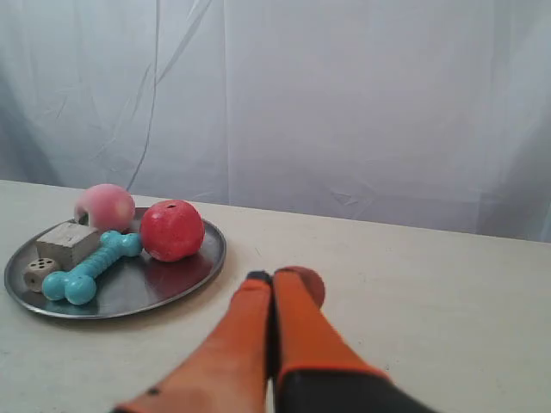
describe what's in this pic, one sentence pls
A round dark metal tray on a pale tabletop holds a pink ball-shaped object, a red round fruit-like object, a teal bone, a block and a die, with an orange and black gripper in front and a reddish-brown round object at its tip.
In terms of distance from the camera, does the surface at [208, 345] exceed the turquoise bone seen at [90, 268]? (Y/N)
N
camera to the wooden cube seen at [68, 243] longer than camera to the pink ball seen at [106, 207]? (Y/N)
N
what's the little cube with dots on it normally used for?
Rolling random numbers in games
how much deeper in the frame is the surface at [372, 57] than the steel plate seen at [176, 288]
Approx. 0.197 m
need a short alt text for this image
An orange and black gripper near a round dark tray of assorted objects on a light table.
